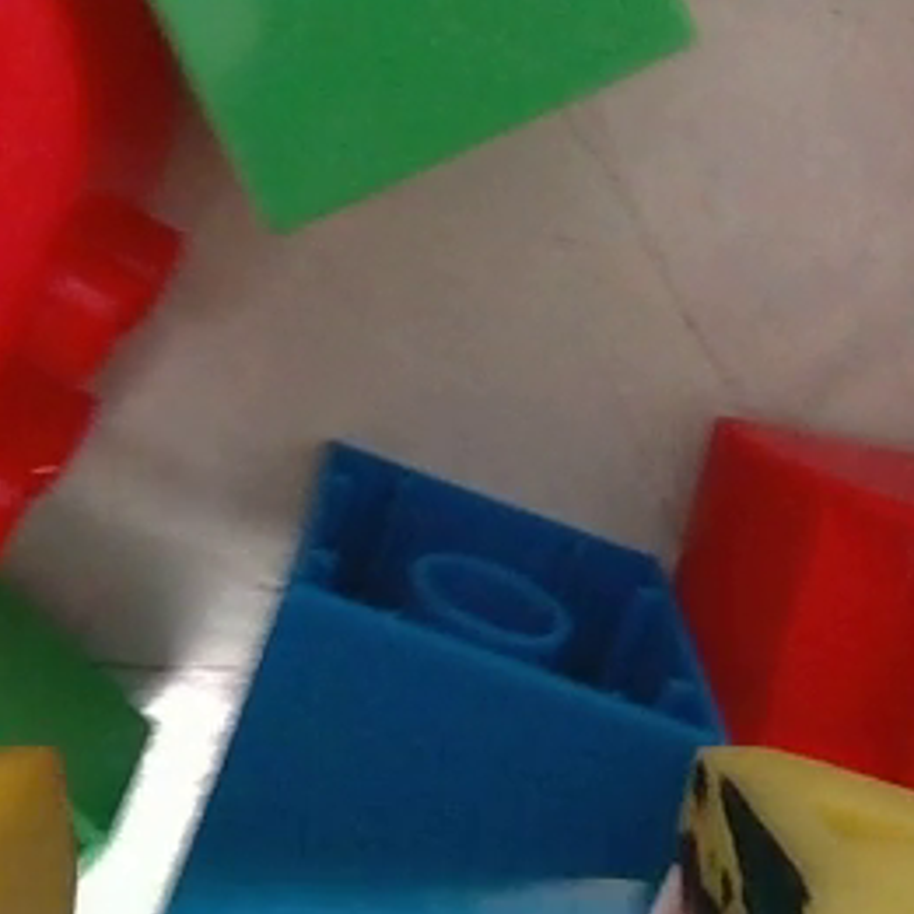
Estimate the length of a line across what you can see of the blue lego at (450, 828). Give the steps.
Physical span ≈ 3.0 cm
Edge pixels: (230, 749), (648, 899)
Span in pixels = sqrt((648 - 230)^2 + (899 - 749)^2) = 444 px
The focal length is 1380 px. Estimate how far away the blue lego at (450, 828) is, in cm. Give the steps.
Distance from the camera = focal length * physical span / span in pixels = 1380 * 3.0 / 444 = 9.3 cm
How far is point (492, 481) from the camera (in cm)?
12.1
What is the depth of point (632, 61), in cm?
8.2
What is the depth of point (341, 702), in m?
0.09
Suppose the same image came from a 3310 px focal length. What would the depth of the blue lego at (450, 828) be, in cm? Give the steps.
Distance from the camera = focal length * physical span / span in pixels = 3310 * 3.0 / 444 = 22.4 cm
